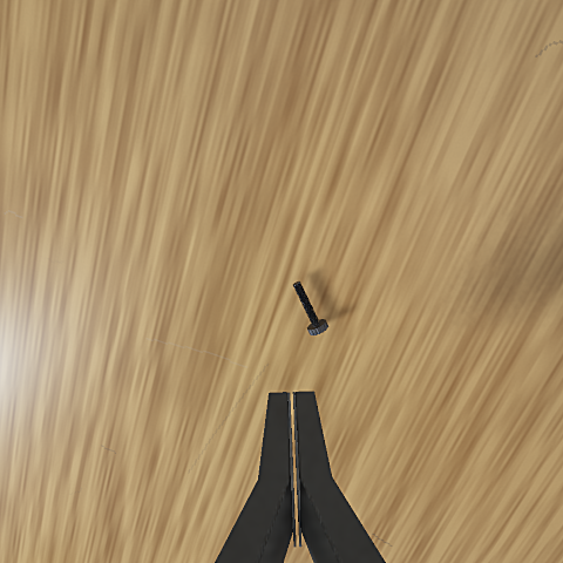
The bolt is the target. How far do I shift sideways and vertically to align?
Right: 0.7 cm, up: 1.1 cm
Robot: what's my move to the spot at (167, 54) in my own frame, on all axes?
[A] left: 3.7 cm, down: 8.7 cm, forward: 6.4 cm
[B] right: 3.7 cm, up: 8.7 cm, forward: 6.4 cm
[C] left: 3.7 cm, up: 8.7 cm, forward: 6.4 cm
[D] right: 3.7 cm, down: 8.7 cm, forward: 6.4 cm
[C] left: 3.7 cm, up: 8.7 cm, forward: 6.4 cm
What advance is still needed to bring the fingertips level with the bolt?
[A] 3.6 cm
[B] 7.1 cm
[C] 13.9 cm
[A] 3.6 cm
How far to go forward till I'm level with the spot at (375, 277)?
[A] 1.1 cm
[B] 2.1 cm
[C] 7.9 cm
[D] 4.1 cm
[D] 4.1 cm
